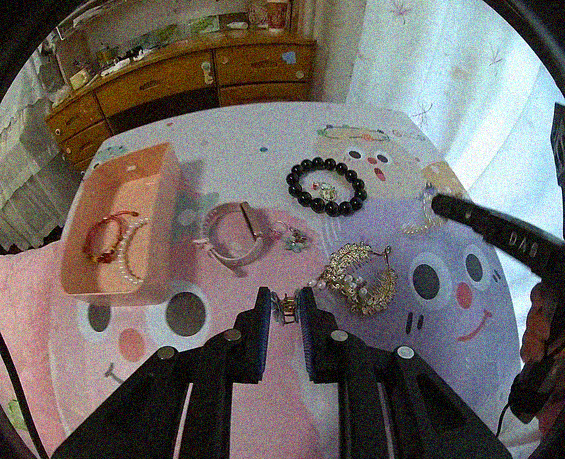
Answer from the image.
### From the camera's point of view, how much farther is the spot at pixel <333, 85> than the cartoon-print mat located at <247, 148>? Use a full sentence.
The distance from the camera to the spot at pixel <333, 85> minus the distance to the cartoon-print mat located at <247, 148> comes out to 10.2 inches.

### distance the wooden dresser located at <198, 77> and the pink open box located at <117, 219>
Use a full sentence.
Going straight from the wooden dresser located at <198, 77> to the pink open box located at <117, 219> covers 25.6 inches.

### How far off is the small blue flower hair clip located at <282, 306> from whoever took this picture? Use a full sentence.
The image puts the small blue flower hair clip located at <282, 306> at a depth of 5.2 inches.

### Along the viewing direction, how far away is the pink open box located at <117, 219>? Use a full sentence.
The estimated depth of the pink open box located at <117, 219> from the camera is 8.2 inches.

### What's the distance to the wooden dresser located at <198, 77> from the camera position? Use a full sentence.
The wooden dresser located at <198, 77> lies at roughly 22.1 inches from the camera.

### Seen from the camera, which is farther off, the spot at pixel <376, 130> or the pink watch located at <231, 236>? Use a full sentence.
Between the spot at pixel <376, 130> and the pink watch located at <231, 236>, the more distant from the lens is the spot at pixel <376, 130>.

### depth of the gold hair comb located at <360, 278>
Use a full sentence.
In camera coordinates, the gold hair comb located at <360, 278> has a depth of 7.6 inches.

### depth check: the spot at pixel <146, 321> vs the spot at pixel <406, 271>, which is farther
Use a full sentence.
Of the spot at pixel <146, 321> and the spot at pixel <406, 271>, the one sitting further away is the spot at pixel <406, 271>.

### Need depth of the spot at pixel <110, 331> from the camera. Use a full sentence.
The image puts the spot at pixel <110, 331> at a depth of 6.2 inches.

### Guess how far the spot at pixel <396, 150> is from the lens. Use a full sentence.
The estimated depth of the spot at pixel <396, 150> from the camera is 11.7 inches.

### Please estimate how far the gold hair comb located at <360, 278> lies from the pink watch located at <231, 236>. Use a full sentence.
The segment joining the gold hair comb located at <360, 278> and the pink watch located at <231, 236> has a length of 5.2 inches.

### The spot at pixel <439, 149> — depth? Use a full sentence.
The spot at pixel <439, 149> lies at roughly 12.5 inches from the camera.

